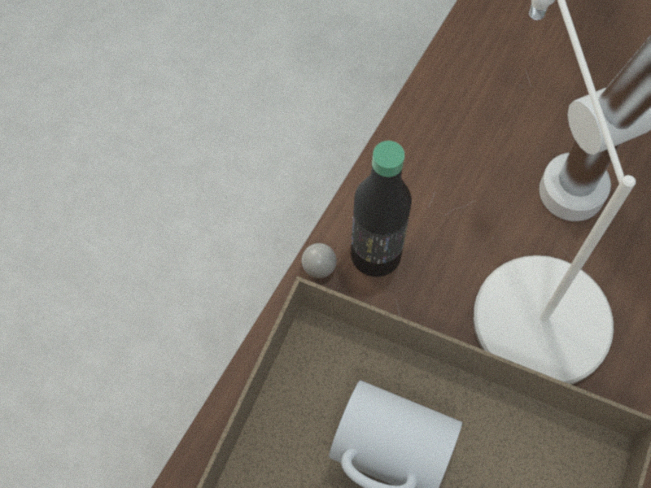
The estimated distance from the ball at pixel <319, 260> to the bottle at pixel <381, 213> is 5.2 inches.
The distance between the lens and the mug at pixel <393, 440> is 36.5 inches.
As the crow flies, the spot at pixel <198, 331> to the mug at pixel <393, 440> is 43.7 inches.
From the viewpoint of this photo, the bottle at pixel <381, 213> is 37.7 inches away.
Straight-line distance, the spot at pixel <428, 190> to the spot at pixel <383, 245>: 6.2 inches.
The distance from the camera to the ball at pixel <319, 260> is 41.7 inches.
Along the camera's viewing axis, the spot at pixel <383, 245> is 39.9 inches out.
